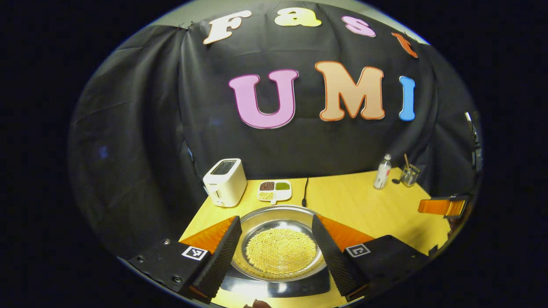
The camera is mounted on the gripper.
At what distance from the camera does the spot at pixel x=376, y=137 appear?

It's about 0.565 m away.

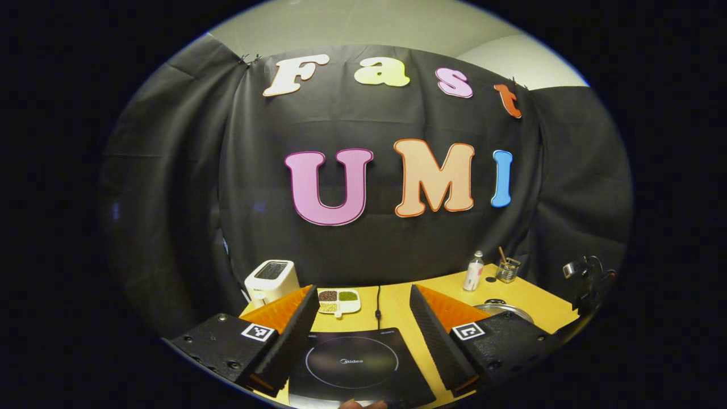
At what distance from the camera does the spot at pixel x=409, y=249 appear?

It's about 0.657 m away.

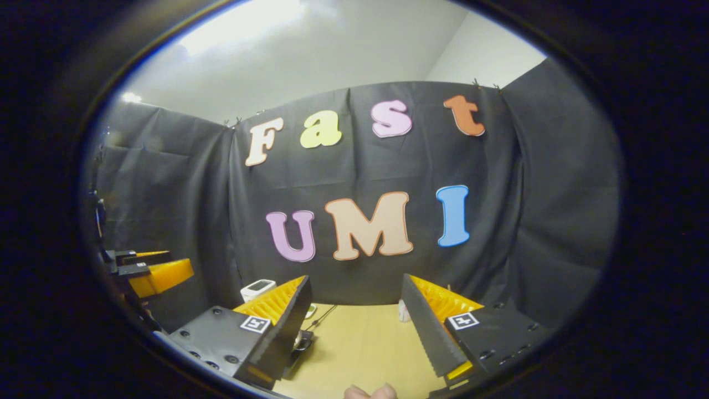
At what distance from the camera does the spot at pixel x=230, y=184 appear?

It's about 0.953 m away.

